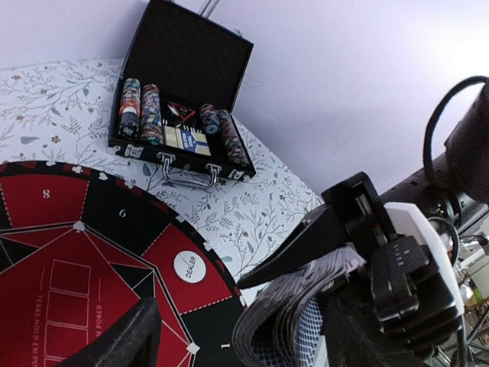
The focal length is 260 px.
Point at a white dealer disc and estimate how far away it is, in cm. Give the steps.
Location: (189, 265)
Opposite edges: (177, 254), (202, 279)
Size in pixels = sqrt((202 - 177)^2 + (279 - 254)^2) = 35 px
True size: about 4.8 cm
Depth = focal length * true size / size in pixels = 260 * 4.8 / 35 = 35.7 cm
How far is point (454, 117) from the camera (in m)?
0.493
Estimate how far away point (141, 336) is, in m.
0.074
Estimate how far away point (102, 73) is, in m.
0.505
